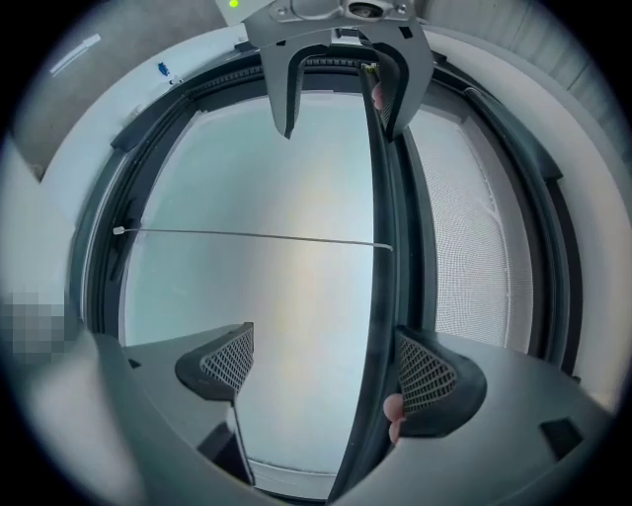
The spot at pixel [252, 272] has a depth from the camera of 17.7 centimeters.
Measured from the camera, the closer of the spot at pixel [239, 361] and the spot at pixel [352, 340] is the spot at pixel [239, 361].
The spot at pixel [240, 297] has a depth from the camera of 17.1 centimeters.
